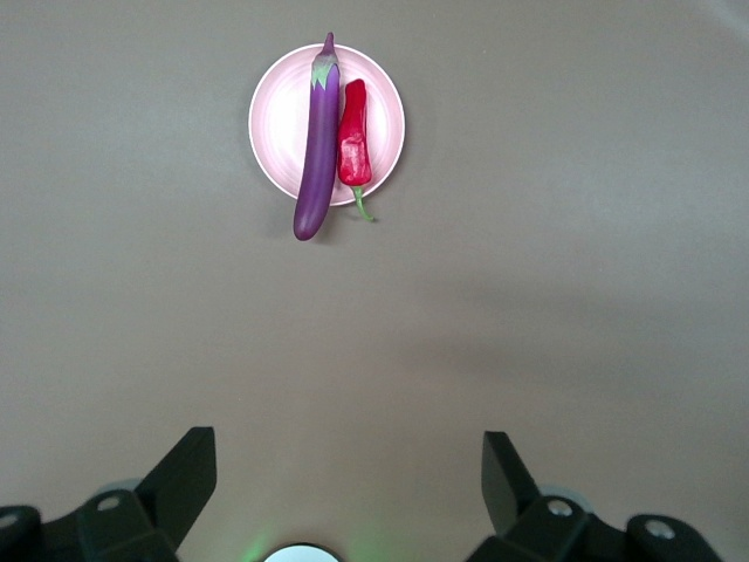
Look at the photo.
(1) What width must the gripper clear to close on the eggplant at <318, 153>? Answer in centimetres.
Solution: 3.6 cm
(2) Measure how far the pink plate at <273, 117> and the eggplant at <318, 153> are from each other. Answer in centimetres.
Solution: 9.9 cm
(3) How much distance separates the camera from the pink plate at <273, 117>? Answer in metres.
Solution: 0.589 m
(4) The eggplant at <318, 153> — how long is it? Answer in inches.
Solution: 9.7 in
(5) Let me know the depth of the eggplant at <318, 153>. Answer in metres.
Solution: 0.546 m
